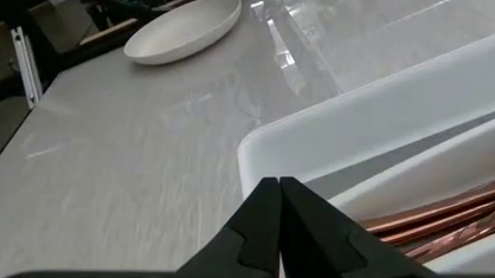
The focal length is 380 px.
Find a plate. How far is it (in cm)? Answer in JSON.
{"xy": [187, 28], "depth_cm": 62.7}
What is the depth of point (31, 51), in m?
0.67
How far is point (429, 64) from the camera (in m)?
0.24
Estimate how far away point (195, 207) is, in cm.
29.6
